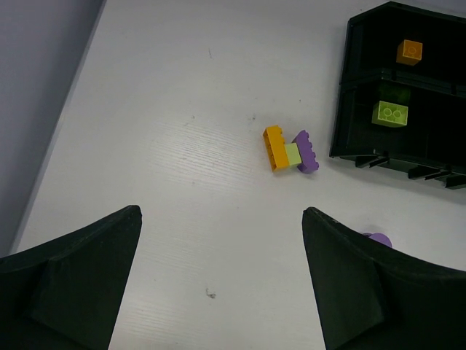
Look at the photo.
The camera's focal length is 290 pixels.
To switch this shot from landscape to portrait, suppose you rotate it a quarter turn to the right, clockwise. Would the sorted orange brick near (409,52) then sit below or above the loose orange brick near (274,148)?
Below.
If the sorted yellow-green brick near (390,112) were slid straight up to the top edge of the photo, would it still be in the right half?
Yes.
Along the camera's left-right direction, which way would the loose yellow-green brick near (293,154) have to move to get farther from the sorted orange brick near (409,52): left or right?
Left.
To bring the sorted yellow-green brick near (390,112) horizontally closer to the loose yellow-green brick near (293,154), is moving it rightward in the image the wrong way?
Yes.
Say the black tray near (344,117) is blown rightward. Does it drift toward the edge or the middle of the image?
The edge.
